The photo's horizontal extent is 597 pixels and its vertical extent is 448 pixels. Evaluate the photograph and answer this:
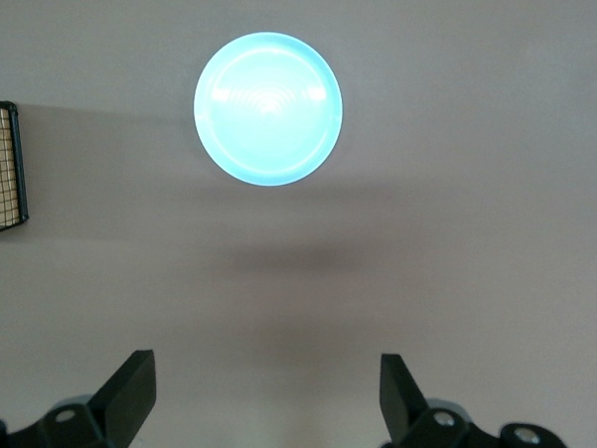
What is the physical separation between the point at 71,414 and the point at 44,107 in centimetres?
50.1

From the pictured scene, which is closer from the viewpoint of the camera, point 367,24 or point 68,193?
point 367,24

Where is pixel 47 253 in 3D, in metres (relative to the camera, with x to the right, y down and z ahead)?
(-0.351, 0.042, 0.530)

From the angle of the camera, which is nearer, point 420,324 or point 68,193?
point 68,193

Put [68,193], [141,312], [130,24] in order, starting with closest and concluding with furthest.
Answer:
[130,24] → [68,193] → [141,312]

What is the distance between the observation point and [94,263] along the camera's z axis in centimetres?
53.6

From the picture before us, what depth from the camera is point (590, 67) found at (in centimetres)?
49.2

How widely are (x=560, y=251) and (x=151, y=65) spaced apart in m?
0.617

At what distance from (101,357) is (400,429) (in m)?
0.573

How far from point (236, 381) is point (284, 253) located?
0.719 feet

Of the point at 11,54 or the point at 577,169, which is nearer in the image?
the point at 11,54

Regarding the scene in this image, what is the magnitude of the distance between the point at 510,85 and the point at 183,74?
1.377ft

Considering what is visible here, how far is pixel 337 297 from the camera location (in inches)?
22.00

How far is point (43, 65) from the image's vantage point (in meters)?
0.471

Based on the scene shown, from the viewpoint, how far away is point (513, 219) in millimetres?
538

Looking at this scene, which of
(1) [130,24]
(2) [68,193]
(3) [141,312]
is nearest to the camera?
(1) [130,24]

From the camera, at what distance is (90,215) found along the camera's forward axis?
1.703 ft

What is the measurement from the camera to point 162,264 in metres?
0.539

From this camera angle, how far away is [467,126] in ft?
1.659

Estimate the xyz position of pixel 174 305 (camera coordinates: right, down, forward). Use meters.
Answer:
(-0.180, 0.118, 0.554)

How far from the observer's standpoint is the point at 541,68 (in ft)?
1.609

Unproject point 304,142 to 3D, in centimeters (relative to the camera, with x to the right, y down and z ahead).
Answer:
(0.8, -10.6, 50.1)

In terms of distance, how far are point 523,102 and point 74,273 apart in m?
0.654
